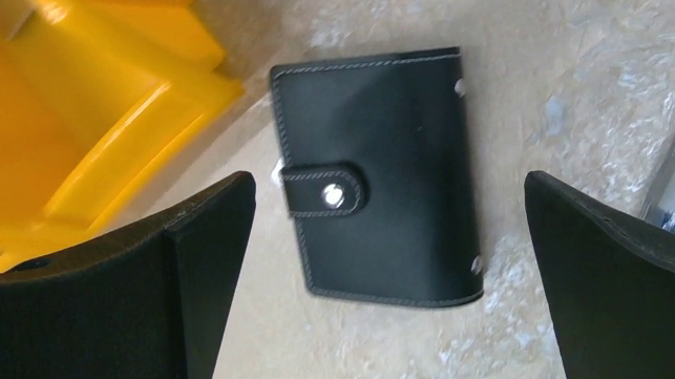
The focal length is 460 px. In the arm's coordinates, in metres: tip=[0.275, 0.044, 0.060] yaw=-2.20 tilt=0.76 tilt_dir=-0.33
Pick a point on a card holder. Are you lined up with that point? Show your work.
Card holder: at (381, 171)
Where the gripper would land, going straight down: (409, 161)
Error right in the image ≈ -0.011 m
Error up in the image ≈ -0.003 m
Image right, in the arm's axes = (cos(yaw), sin(yaw)) = (cos(-2.20), sin(-2.20)) = (-0.589, -0.808)
Image up, in the arm's axes = (-sin(yaw), cos(yaw)) = (0.808, -0.589)
Move = error right × image right + error up × image up = -0.011 × (-0.589, -0.808) + (-0.003) × (0.808, -0.589) = (0.004, 0.011) m
Target = tip + move = (0.275, 0.044) + (0.004, 0.011) = (0.279, 0.055) m
Distance to move = √(0.004² + 0.011²) = 0.012 m
Lined up (within 0.02 m)? 0.012 < 0.02, so yes
